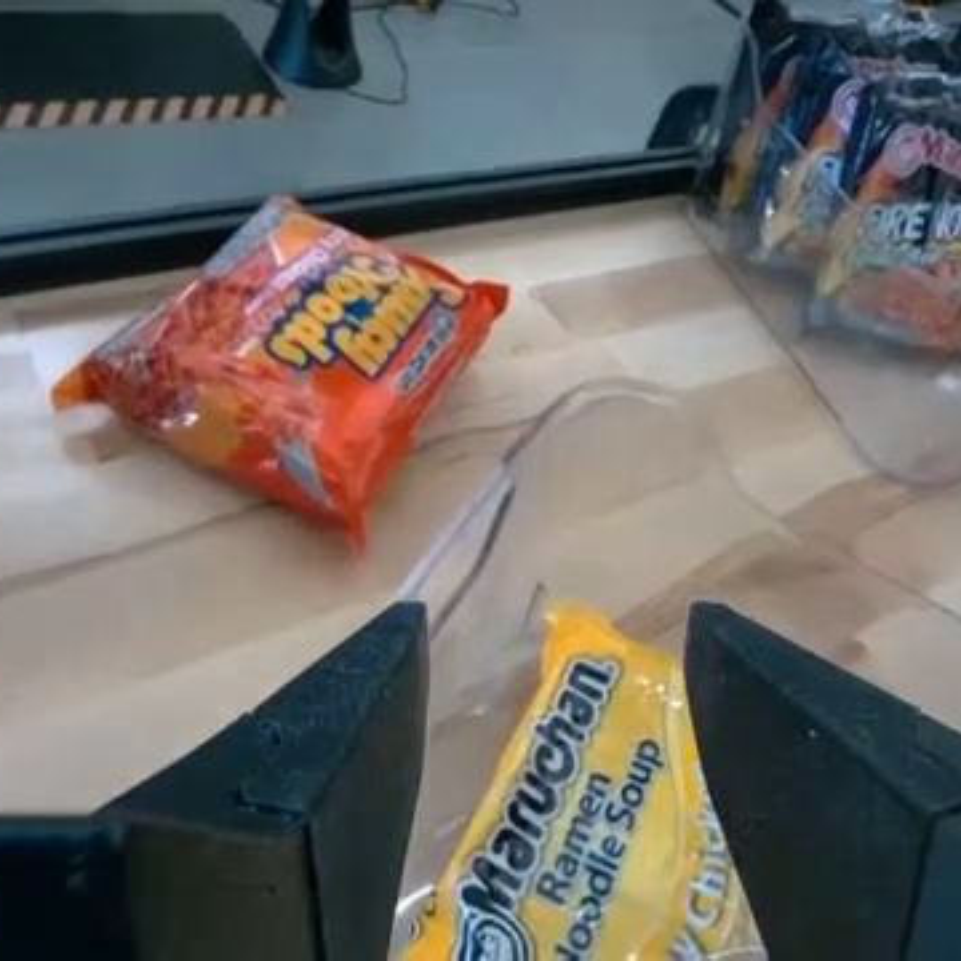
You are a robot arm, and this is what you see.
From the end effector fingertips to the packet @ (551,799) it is 0.139 metres.
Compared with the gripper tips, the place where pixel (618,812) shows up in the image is lower.
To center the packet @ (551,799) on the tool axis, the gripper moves 0.009 metres to the right and 0.103 metres down.
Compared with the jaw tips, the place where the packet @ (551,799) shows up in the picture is lower.
